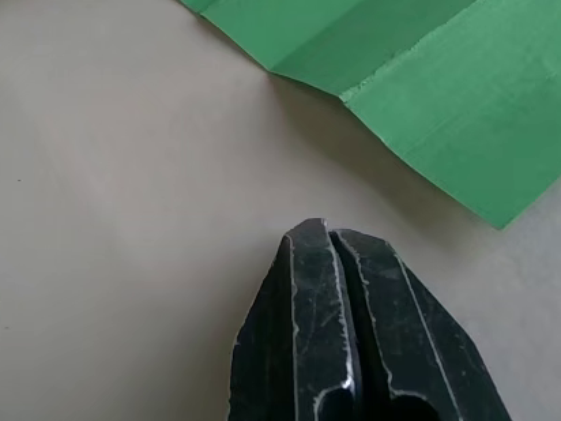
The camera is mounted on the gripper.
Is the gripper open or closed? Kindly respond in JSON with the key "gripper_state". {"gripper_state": "closed"}
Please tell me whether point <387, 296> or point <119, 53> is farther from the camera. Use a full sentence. In terms of distance to the camera, between point <387, 296> and point <119, 53> the larger belongs to point <119, 53>.
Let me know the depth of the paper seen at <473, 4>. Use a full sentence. From the lens, the paper seen at <473, 4> is about 12 cm away.
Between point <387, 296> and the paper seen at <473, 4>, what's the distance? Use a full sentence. The segment joining point <387, 296> and the paper seen at <473, 4> has a length of 8 cm.
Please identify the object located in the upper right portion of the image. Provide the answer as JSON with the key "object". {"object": "creased sheet of green paper or card"}
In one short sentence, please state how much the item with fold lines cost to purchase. The purchase price of the item cannot be determined from the photograph.
